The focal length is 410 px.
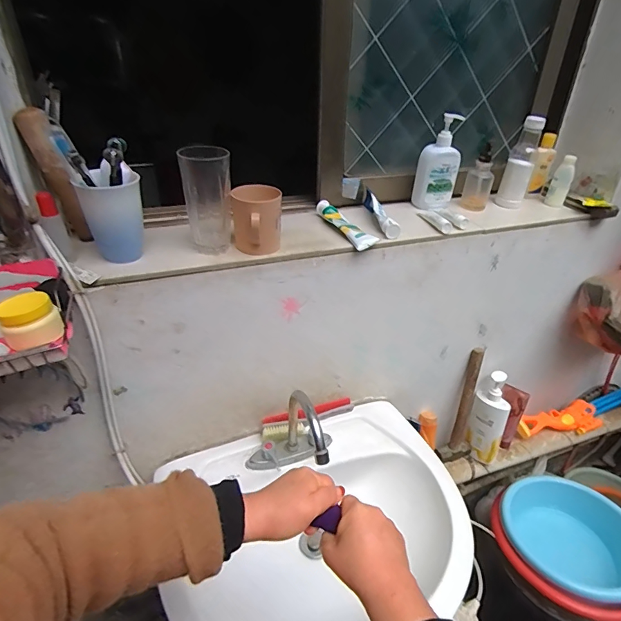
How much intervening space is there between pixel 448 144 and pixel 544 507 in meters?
1.036

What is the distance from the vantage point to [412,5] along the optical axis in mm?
790

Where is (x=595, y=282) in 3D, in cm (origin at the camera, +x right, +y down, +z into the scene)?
(73.7, -7.2, 103.1)

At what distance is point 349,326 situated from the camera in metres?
0.826

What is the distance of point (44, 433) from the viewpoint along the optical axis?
0.681 metres

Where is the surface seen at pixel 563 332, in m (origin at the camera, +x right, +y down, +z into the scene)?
(0.726, 0.063, 1.141)

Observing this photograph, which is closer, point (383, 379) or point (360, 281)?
point (360, 281)

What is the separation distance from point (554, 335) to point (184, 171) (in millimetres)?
1059

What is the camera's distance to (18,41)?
0.634 meters

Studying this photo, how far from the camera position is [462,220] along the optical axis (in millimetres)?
821

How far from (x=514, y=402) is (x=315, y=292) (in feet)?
2.466

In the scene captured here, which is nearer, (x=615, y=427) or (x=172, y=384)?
(x=172, y=384)

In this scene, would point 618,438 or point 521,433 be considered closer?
point 521,433

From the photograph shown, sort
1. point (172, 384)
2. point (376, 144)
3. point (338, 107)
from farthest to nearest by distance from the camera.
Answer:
1. point (376, 144)
2. point (338, 107)
3. point (172, 384)

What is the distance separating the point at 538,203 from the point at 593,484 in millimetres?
1233

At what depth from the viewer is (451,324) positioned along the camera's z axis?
3.106 ft

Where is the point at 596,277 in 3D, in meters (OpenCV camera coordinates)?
(0.752, -0.086, 1.047)

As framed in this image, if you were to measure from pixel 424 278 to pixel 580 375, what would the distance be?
0.874 meters

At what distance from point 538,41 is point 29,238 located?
1.089 m

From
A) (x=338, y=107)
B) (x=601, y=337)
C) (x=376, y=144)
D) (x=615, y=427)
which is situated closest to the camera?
(x=338, y=107)

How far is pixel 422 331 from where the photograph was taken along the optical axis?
923 mm

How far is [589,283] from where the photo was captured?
103.4 centimetres

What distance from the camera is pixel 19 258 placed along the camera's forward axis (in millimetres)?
538
